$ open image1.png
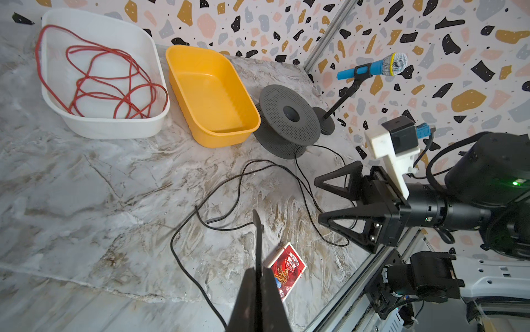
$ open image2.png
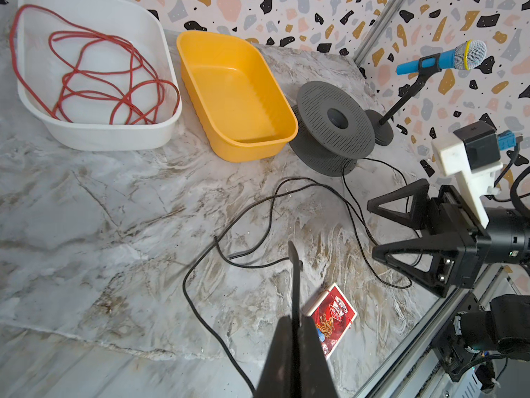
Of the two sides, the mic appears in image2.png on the right.
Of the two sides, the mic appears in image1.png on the right.
